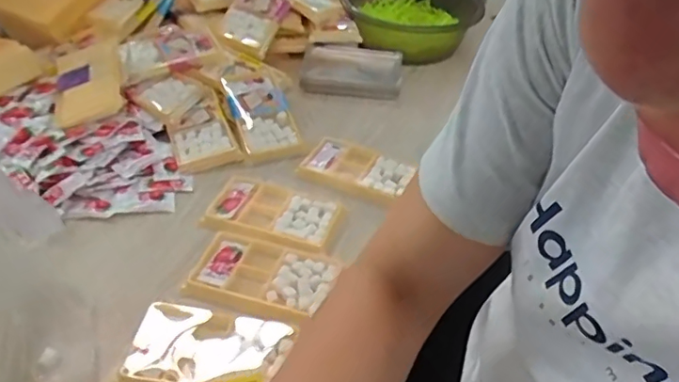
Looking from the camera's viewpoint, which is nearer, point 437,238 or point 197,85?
point 437,238

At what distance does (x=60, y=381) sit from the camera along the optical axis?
403 millimetres

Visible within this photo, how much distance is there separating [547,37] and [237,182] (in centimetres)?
40.0

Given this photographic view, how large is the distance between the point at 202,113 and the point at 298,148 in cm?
13.0

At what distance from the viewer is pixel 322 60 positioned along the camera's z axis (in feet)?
2.67

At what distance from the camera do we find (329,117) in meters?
0.73

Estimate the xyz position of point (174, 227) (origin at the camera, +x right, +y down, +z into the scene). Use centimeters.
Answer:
(-17.1, 3.7, 55.8)

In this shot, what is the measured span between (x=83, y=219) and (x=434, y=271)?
381mm

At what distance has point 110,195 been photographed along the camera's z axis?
574mm

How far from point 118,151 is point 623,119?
52.8cm

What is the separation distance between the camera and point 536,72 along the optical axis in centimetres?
26.9

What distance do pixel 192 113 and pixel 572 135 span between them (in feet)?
1.68

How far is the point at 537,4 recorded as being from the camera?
265 millimetres

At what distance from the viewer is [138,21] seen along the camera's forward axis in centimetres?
80.0

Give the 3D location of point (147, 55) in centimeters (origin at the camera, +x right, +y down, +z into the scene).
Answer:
(-26.1, -18.5, 73.3)

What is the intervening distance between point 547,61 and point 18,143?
555mm

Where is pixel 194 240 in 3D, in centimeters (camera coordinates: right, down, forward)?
(-14.5, 4.9, 53.7)

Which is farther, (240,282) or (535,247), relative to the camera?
(240,282)

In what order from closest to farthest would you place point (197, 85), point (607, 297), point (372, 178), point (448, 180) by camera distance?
point (607, 297) < point (448, 180) < point (372, 178) < point (197, 85)

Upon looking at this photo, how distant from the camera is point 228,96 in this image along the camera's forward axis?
0.68 m

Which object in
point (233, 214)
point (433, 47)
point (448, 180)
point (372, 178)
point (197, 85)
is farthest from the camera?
point (433, 47)

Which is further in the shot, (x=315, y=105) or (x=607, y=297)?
(x=315, y=105)

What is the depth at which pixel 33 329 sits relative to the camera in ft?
1.39
